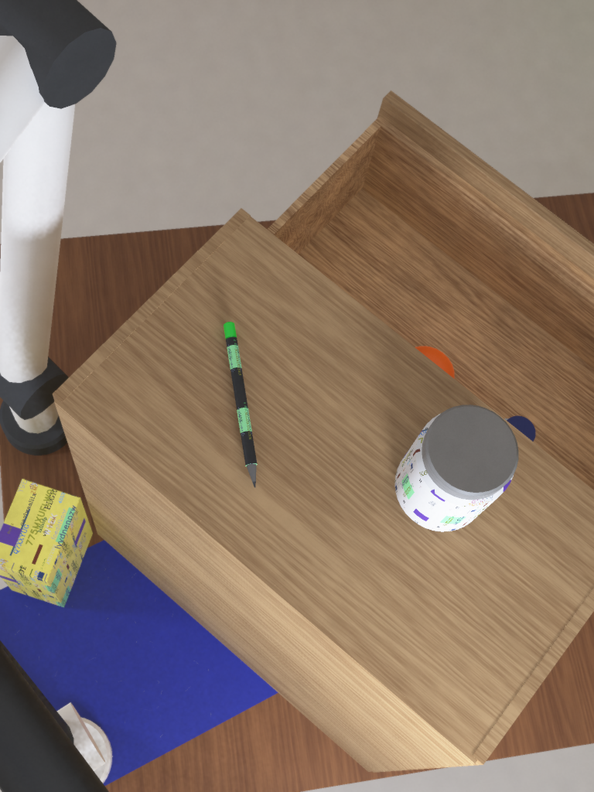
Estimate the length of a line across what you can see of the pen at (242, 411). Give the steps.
Actual size ≈ 14.2 cm
Edge pixels: (228, 322), (255, 487)
Size in the image = sqrt((255 - 228)^2 + (487 - 322)^2) = 167 px
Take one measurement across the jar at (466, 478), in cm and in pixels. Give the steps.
Actual size ≈ 7.1 cm
Edge pixels: (421, 433), (491, 503)
Size in the image = sqrt((491 - 421)^2 + (503 - 433)^2) = 99 px
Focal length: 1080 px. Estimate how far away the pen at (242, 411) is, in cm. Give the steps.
Distance from the camera = focal length * actual size / size in the image = 1080 * 14.2 / 167 = 91.8 cm
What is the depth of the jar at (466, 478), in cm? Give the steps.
Distance from the camera = focal length * actual size / size in the image = 1080 * 7.1 / 99 = 77.5 cm
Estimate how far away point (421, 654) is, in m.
0.826
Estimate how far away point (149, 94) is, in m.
2.557
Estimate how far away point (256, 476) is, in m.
0.861
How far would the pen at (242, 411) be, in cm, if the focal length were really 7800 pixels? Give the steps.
Distance from the camera = focal length * actual size / size in the image = 7800 * 14.2 / 167 = 663.2 cm
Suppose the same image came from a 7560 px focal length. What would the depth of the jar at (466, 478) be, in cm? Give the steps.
Distance from the camera = focal length * actual size / size in the image = 7560 * 7.1 / 99 = 542.2 cm
